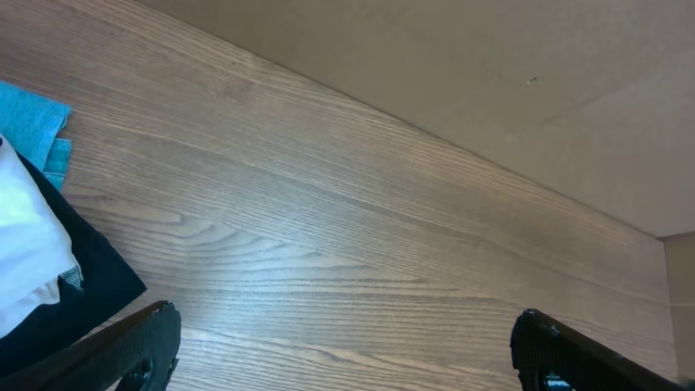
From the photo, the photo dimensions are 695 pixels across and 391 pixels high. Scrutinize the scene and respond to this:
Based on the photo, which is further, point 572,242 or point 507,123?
point 572,242

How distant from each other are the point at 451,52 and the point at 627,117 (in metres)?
0.30

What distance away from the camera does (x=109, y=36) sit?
43.2 centimetres

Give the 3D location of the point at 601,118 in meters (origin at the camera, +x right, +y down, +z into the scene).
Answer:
(0.382, -0.117, 0.530)

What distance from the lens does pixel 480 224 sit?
25.53 inches

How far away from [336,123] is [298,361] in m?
0.34

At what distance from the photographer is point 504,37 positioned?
42.0 centimetres

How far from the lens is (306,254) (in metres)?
0.49

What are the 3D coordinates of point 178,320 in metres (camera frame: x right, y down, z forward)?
(-0.046, 0.034, 0.095)

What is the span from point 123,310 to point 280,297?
6.89 inches

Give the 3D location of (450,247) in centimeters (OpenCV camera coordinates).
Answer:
(17.3, 8.7, 60.5)

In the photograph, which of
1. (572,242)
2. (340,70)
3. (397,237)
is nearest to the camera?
(340,70)

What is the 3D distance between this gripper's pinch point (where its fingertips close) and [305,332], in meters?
0.40

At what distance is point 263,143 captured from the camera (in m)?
0.49

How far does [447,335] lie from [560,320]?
29.2 cm

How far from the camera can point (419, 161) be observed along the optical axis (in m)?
0.61

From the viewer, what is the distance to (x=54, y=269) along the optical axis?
0.29 m

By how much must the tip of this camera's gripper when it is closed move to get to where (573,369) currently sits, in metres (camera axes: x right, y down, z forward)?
(0.046, 0.001, -0.025)

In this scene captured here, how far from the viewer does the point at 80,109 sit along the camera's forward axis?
1.317ft

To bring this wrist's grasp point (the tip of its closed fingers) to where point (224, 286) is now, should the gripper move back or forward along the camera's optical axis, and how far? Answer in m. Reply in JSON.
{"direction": "forward", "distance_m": 0.335}

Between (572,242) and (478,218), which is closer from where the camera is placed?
(478,218)

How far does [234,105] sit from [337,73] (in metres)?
0.16

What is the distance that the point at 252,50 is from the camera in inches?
19.95

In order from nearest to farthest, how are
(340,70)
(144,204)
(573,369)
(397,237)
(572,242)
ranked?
(573,369) → (144,204) → (340,70) → (397,237) → (572,242)

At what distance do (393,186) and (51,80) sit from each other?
1.517 feet

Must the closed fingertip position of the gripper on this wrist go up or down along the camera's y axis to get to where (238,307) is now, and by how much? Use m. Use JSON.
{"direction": "down", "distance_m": 0.103}

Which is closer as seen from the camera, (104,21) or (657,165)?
(104,21)
